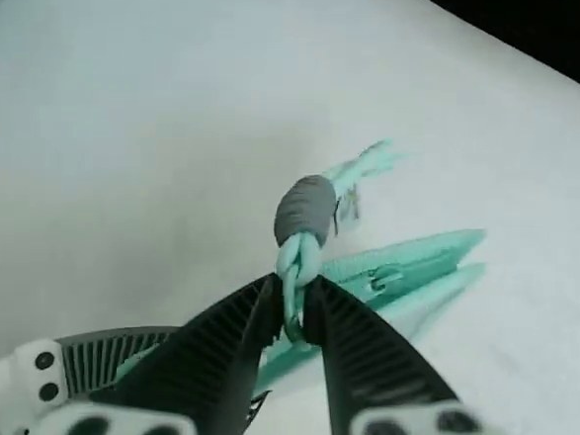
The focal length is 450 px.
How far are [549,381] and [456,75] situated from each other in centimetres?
25.5

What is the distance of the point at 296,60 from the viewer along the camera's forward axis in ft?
1.324

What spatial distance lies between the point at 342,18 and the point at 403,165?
156 millimetres

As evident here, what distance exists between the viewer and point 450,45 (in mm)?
404

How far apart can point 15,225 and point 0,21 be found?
20.6 centimetres

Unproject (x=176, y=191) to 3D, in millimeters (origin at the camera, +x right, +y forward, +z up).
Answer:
(-92, 365, 21)

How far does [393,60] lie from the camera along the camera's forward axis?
40.1 cm

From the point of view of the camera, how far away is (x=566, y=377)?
0.318 m

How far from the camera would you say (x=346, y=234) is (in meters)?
0.351

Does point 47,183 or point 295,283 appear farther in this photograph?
point 47,183

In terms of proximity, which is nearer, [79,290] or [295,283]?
[295,283]

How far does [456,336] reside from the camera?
1.072 ft

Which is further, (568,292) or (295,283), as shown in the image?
(568,292)

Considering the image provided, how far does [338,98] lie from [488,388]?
0.255 metres

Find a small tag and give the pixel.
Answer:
(348, 207)

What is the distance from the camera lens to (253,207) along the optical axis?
1.183 feet

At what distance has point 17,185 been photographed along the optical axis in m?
0.363

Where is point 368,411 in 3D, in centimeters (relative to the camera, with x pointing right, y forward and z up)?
(1.4, 8.0, -3.4)

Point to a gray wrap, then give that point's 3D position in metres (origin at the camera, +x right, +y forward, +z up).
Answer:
(306, 212), at (0.005, 0.145, 0.002)

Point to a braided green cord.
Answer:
[293, 256]
